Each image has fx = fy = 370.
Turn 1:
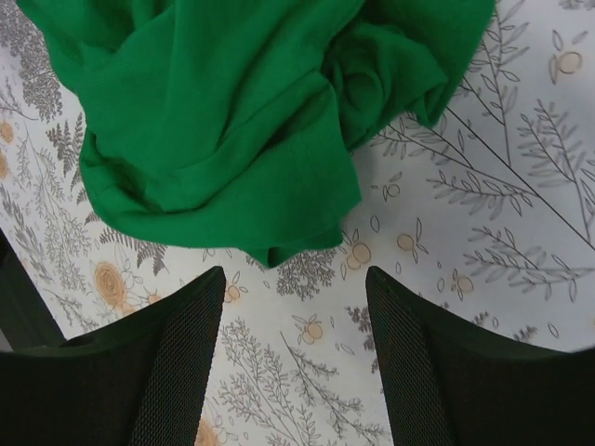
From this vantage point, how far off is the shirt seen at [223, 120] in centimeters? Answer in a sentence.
The camera is 13.7 centimeters from the shirt seen at [223, 120].
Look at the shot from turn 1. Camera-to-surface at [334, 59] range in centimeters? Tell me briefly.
Looks like 15.3 centimeters.
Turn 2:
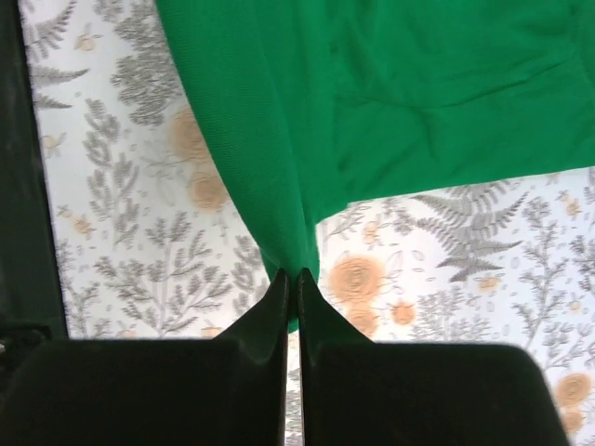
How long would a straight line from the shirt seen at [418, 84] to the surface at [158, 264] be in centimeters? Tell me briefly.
Roughly 24.1 centimeters.
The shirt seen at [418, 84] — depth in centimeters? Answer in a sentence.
That's 26.7 centimeters.
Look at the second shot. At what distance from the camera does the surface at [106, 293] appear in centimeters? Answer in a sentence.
I'd estimate 28.8 centimeters.
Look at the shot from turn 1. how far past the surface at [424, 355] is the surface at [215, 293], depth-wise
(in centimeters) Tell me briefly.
5.1 centimeters more distance.
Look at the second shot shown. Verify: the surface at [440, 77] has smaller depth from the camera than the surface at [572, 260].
yes
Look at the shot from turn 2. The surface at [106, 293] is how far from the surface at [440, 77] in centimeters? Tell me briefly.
Just about 30.5 centimeters.
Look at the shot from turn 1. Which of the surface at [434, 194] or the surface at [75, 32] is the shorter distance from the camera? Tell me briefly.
Closer: the surface at [75, 32]
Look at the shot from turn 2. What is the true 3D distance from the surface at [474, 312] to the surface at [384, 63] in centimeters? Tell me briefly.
About 22.9 centimeters, straight-line.
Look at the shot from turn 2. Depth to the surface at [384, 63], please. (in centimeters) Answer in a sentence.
It's roughly 25.7 centimeters from the lens.
